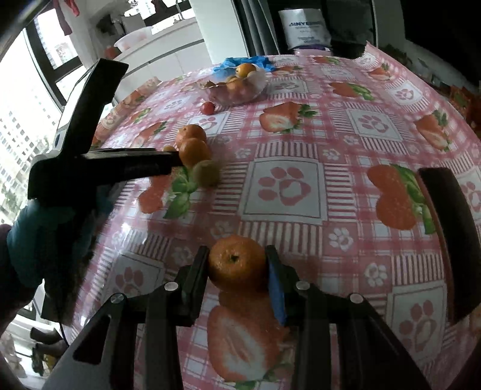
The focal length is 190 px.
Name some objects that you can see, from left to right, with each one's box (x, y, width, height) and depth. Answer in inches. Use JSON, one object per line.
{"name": "green round fruit", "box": [192, 160, 28, 28], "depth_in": 6.8}
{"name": "clear plastic bowl", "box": [195, 66, 73, 40], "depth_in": 9.4}
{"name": "red cherry tomato", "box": [200, 102, 15, 13], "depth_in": 10.6}
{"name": "blue glove", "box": [213, 56, 63, 17], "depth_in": 15.2}

